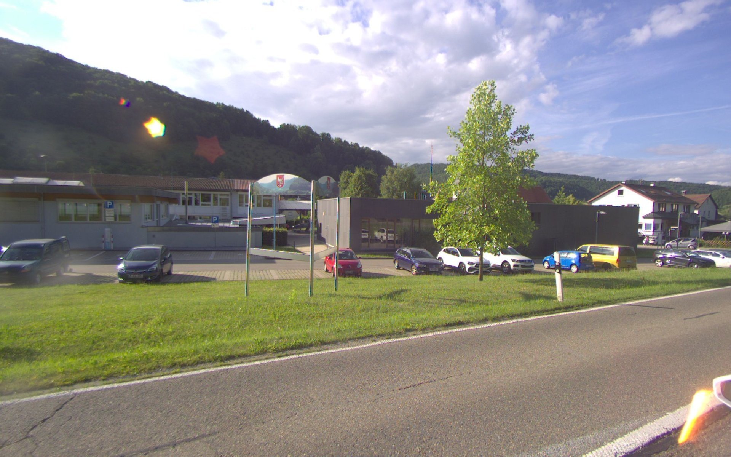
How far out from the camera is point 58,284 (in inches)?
598

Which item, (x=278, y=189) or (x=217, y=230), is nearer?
(x=278, y=189)

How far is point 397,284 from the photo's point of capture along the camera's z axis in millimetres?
12907

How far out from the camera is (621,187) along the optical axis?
67830mm

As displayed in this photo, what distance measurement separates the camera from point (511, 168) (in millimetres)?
14299

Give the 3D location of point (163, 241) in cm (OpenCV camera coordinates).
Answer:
(-1730, 84, 3172)

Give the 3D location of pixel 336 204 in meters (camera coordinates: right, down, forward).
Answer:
(-1.06, -0.88, 12.66)

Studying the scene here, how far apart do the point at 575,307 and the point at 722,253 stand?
36.5m

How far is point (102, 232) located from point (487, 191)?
30.0m

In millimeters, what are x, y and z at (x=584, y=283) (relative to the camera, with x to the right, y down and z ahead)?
(7469, 1732, 12936)

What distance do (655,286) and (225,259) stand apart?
23.8m

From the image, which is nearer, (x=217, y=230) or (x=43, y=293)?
(x=43, y=293)

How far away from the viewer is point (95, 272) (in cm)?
1883

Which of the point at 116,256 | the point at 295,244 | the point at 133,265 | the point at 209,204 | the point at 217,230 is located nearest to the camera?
the point at 133,265

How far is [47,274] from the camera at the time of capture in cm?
1798

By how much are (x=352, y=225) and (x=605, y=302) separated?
27.0m

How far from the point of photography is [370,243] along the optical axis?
123ft

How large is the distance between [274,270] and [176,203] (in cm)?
3250

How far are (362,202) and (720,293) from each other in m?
26.8

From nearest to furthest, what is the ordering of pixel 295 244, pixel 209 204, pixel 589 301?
1. pixel 589 301
2. pixel 295 244
3. pixel 209 204

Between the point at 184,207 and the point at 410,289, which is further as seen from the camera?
the point at 184,207

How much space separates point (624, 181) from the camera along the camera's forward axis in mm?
68582

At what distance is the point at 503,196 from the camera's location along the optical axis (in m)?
14.4
